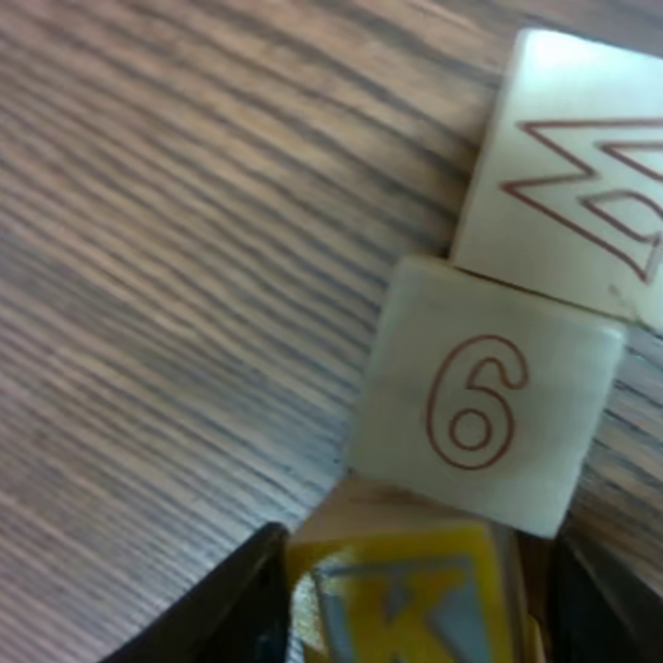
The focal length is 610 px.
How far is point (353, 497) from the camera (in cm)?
9.4
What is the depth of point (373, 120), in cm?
10.6
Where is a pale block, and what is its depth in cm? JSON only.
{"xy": [620, 128], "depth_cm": 7.1}
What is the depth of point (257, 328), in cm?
11.4
